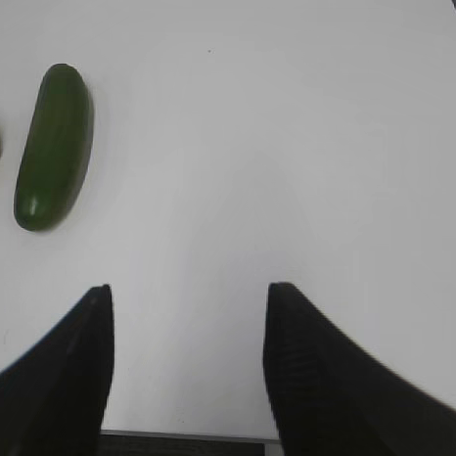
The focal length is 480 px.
The cucumber @ column 54, row 147 is located 31.2 cm from the end effector's fingertips.
